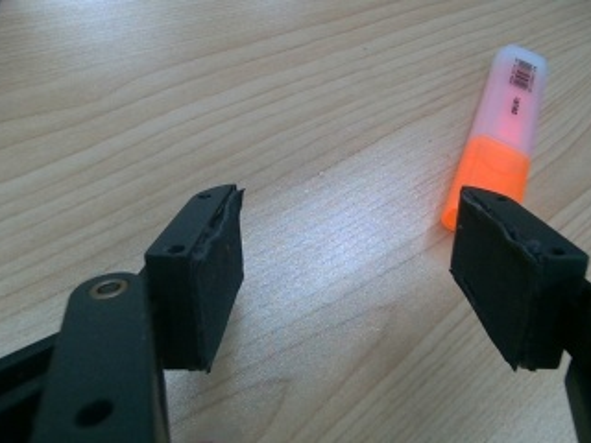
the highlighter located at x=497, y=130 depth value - 0.154 m
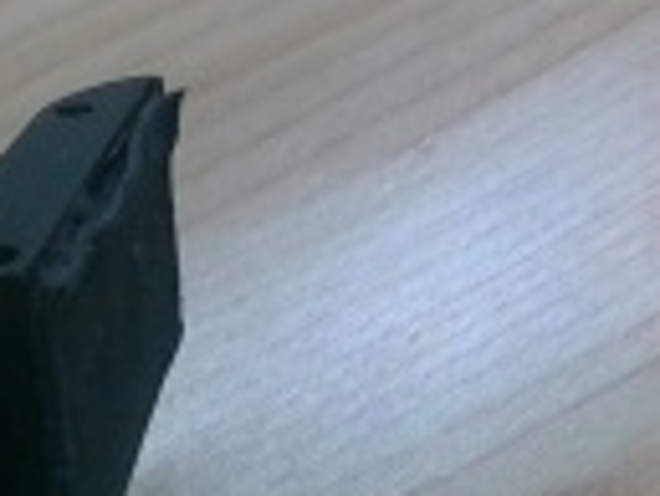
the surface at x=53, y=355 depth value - 0.077 m
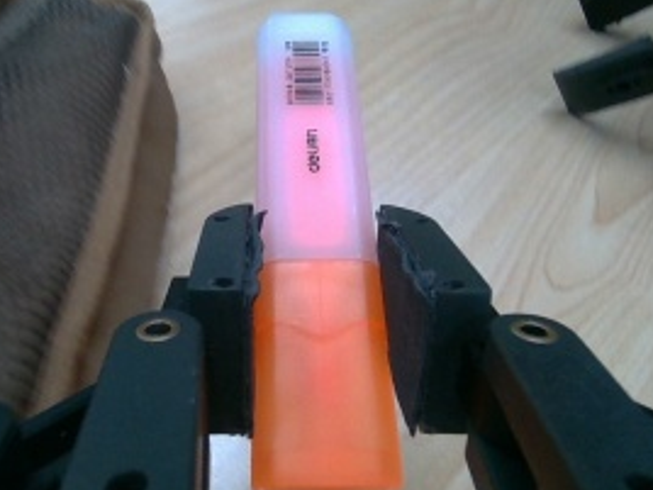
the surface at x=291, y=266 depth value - 0.095 m
